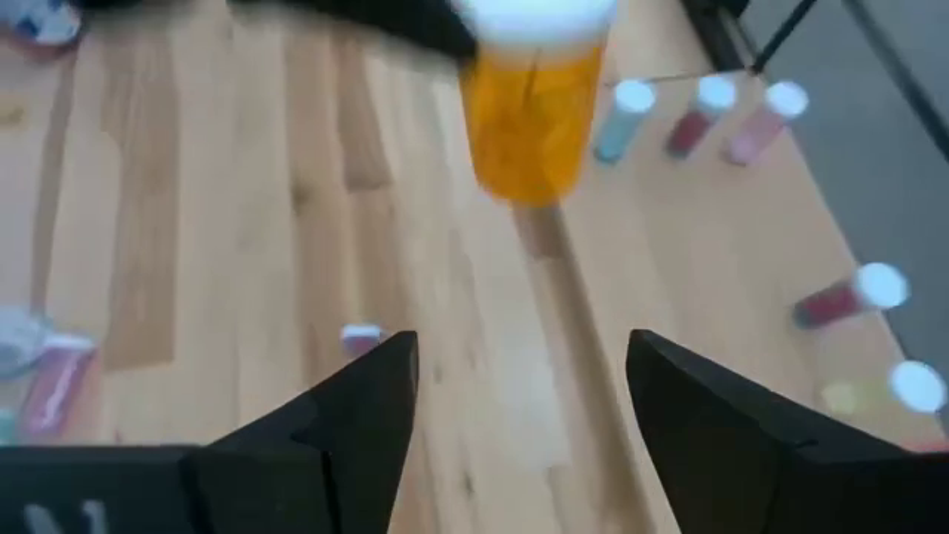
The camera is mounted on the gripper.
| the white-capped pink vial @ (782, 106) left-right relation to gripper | right |
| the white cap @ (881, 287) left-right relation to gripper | right |
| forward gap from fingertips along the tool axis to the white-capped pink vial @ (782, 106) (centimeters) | 23.8 |
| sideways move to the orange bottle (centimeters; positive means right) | +0.2 |
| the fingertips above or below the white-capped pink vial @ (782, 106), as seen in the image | below |
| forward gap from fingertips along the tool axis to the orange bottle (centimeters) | 3.1 |
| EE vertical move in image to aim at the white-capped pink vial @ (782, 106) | up |
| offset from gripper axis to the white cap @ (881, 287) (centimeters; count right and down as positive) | (+21.7, +4.8) |
